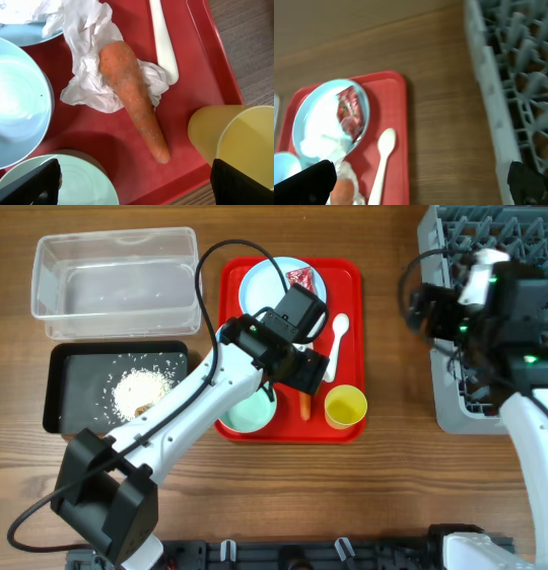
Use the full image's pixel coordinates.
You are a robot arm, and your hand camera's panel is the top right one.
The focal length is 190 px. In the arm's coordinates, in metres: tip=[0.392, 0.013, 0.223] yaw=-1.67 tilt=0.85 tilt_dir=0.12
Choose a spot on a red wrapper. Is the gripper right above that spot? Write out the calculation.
Red wrapper: pixel (351, 111)
Where the gripper would land: (454, 175)
Error right in the picture: about -0.199 m
Error up in the picture: about 0.121 m
Picture right, in the arm's axes = (cos(yaw), sin(yaw)) = (cos(-1.67), sin(-1.67)) = (-0.099, -0.995)
Picture up, in the arm's axes = (-sin(yaw), cos(yaw)) = (0.995, -0.099)
Move = error right * picture right + error up * picture up = -0.199 * (-0.099, -0.995) + 0.121 * (0.995, -0.099) = (0.140, 0.186) m
Target = tip + move = (0.392, 0.013) + (0.140, 0.186) = (0.532, 0.199) m
Distance to move = sqrt(0.140^2 + 0.186^2) = 0.233 m
Lined up (within 0.02 m)? 0.233 >= 0.02, so no
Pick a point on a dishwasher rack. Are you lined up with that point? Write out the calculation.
Dishwasher rack: pixel (541, 68)
Where the gripper would land: (454, 175)
Error right in the picture: about 0.161 m
Error up in the picture: about 0.174 m
Picture right, in the arm's axes = (cos(yaw), sin(yaw)) = (cos(-1.67), sin(-1.67)) = (-0.099, -0.995)
Picture up, in the arm's axes = (-sin(yaw), cos(yaw)) = (0.995, -0.099)
Move = error right * picture right + error up * picture up = 0.161 * (-0.099, -0.995) + 0.174 * (0.995, -0.099) = (0.157, -0.177) m
Target = tip + move = (0.392, 0.013) + (0.157, -0.177) = (0.549, -0.164) m
Distance to move = sqrt(0.157^2 + (-0.177)^2) = 0.237 m
Lined up (within 0.02 m)? 0.237 >= 0.02, so no
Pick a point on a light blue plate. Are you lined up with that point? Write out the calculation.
Light blue plate: pixel (319, 125)
Where the gripper would land: (454, 175)
Error right in the picture: about -0.286 m
Error up in the picture: about 0.101 m
Picture right, in the arm's axes = (cos(yaw), sin(yaw)) = (cos(-1.67), sin(-1.67)) = (-0.099, -0.995)
Picture up, in the arm's axes = (-sin(yaw), cos(yaw)) = (0.995, -0.099)
Move = error right * picture right + error up * picture up = -0.286 * (-0.099, -0.995) + 0.101 * (0.995, -0.099) = (0.129, 0.275) m
Target = tip + move = (0.392, 0.013) + (0.129, 0.275) = (0.521, 0.288) m
Distance to move = sqrt(0.129^2 + 0.275^2) = 0.304 m
Lined up (within 0.02 m)? 0.304 >= 0.02, so no
